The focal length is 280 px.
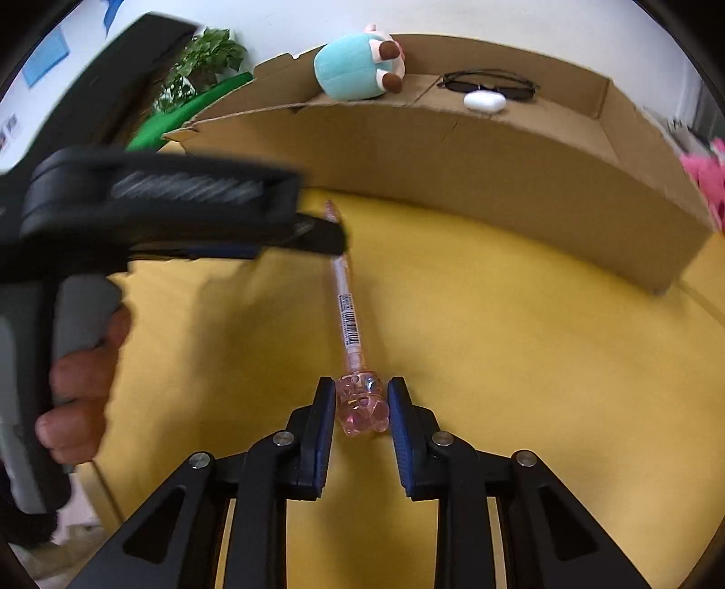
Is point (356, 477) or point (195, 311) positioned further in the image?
point (195, 311)

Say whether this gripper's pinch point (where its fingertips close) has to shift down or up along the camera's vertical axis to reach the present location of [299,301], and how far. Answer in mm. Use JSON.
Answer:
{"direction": "up", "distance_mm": 43}

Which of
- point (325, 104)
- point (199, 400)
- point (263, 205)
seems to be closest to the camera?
point (263, 205)

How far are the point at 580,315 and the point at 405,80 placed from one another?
41.6 cm

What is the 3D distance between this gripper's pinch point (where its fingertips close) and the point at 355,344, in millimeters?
22

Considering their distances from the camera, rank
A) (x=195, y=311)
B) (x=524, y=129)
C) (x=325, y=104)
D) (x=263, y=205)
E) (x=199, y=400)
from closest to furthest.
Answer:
(x=263, y=205) < (x=524, y=129) < (x=325, y=104) < (x=199, y=400) < (x=195, y=311)

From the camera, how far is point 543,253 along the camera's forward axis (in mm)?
148

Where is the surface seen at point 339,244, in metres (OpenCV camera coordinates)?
(-0.010, -0.032, 0.132)

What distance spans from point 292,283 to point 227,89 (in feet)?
4.175

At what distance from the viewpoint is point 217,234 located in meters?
0.068

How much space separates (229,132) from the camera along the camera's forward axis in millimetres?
168

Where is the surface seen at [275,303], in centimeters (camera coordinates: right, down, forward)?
(-5.2, -0.5, 16.7)

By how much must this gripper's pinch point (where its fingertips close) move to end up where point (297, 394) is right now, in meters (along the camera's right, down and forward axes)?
(-0.033, 0.007, 0.009)

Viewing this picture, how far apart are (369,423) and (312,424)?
41mm

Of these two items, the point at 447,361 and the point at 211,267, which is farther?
the point at 211,267

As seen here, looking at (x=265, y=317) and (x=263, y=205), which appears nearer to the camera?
(x=263, y=205)

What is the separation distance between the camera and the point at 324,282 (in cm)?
16.7

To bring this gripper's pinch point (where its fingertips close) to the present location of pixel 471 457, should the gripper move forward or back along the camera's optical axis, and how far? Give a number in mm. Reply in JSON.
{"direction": "back", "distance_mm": 64}

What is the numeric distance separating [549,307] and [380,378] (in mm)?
105

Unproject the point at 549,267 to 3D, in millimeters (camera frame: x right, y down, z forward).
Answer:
(119, -28, 143)

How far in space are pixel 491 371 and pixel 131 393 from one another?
0.820 feet

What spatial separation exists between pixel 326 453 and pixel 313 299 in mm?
100

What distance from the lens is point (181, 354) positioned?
164 millimetres

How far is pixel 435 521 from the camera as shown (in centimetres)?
9.6

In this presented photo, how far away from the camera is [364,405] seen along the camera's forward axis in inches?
4.69

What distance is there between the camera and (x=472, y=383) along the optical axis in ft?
0.406

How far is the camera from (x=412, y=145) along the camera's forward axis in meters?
0.132
